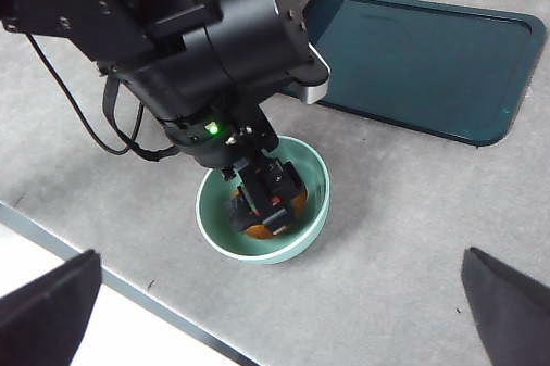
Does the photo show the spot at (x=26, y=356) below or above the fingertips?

below

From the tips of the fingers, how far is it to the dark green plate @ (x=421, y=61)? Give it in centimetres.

roughly 43.4 cm

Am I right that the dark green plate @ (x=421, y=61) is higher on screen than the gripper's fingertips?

yes

